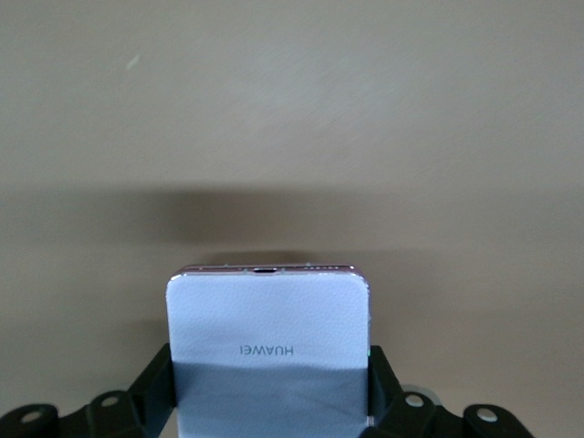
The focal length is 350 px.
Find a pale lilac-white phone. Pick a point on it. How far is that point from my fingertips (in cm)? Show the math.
Where the fingertips would meet: pixel (272, 356), depth ~ 16.4 cm
Pale lilac-white phone: pixel (270, 339), depth ~ 12.6 cm
Forward = object depth - fingertip depth = 12.6 - 16.4 = -3.8 cm
Right of the fingertips ~ 0.2 cm
Down from the fingertips ~ -2.1 cm
Total distance = sqrt(forward**2 + right**2 + down**2) = sqrt((-3.8)**2 + 0.2**2 + (-2.1)**2) = 4.3 cm
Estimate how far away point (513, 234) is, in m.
0.20
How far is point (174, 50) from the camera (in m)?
0.17
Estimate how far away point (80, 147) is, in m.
0.17
